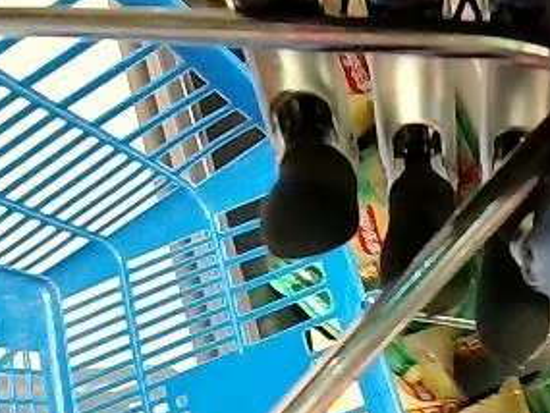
Seen from the camera, the surface at (x=398, y=136) lies further off than the surface at (x=547, y=259) by about 0.049 meters.
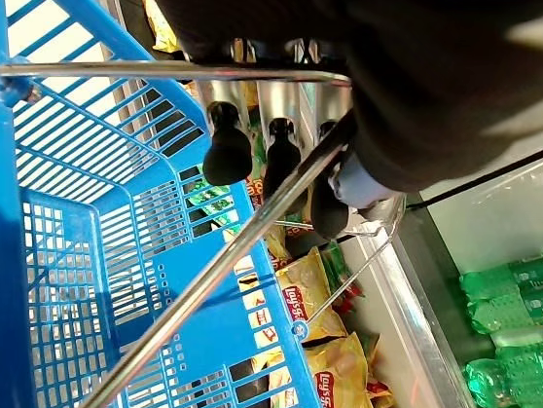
Seen from the camera, the surface at (x=510, y=331) lies further off than the surface at (x=509, y=143) by about 0.433 meters.
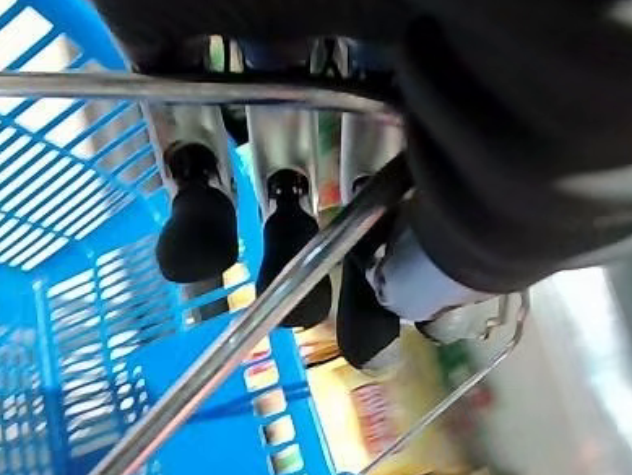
Seen from the camera, the surface at (x=392, y=192) lies further off than the surface at (x=546, y=117) by about 0.028 meters.
